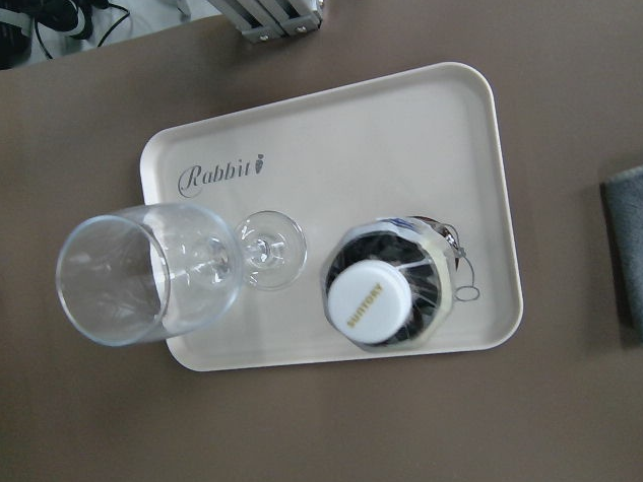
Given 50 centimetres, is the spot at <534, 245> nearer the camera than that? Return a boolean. true
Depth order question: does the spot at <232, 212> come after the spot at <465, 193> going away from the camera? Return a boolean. true
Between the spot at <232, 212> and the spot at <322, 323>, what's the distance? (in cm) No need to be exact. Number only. 13
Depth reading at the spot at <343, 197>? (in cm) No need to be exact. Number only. 39
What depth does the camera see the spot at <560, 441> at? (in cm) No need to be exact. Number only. 36
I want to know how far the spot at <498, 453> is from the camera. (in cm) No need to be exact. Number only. 37
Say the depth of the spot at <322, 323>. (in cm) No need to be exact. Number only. 40
